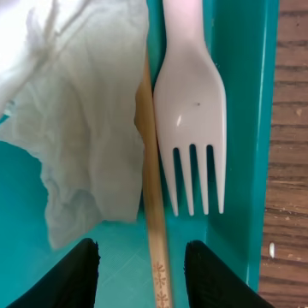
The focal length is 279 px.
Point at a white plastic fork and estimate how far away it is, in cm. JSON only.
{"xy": [190, 128], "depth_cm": 9.4}
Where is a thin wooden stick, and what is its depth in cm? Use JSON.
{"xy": [153, 205], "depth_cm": 10.3}
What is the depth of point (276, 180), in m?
0.114
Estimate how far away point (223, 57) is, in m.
0.095
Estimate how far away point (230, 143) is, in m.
0.098
